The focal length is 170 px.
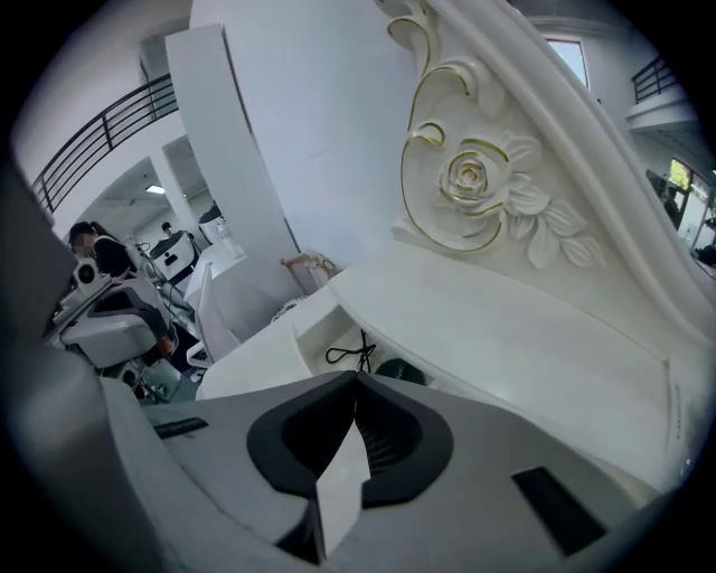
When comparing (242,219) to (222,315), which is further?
(222,315)

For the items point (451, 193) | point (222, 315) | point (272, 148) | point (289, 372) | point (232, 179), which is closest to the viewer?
point (451, 193)

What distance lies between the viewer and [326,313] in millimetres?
198

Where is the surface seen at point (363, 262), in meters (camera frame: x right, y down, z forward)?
(0.008, -0.032, 0.232)

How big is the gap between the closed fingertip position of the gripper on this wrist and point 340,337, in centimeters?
12.1

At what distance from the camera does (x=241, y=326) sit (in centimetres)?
78.1

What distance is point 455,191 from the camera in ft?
0.407

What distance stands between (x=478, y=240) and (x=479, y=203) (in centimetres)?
4.6

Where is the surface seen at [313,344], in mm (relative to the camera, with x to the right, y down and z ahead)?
(-53, 72, 197)

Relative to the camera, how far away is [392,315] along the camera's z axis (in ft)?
0.493

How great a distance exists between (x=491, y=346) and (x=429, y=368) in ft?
0.172

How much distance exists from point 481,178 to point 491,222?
4.4cm

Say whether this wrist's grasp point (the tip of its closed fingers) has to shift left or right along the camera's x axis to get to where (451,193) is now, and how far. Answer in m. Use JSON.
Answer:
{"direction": "right", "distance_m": 0.091}

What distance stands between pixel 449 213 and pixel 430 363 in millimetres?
148

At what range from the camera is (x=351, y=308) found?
16.9 centimetres

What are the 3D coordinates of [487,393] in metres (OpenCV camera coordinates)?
(0.085, 0.070, 0.083)

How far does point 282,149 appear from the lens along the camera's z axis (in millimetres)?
417

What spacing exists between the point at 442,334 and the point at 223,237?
0.879 m

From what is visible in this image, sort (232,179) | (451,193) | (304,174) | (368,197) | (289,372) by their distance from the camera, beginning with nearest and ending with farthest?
1. (451,193)
2. (289,372)
3. (368,197)
4. (304,174)
5. (232,179)

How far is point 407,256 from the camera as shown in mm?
216

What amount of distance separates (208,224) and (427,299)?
2337 mm

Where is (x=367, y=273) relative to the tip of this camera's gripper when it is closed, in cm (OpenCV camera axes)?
(2.0, -6.8, 10.2)

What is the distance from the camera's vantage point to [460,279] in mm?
164

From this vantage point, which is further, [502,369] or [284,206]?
[284,206]

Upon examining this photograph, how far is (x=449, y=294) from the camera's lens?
153mm

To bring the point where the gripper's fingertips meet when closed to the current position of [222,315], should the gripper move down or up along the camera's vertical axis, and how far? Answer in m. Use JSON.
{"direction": "down", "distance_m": 0.093}
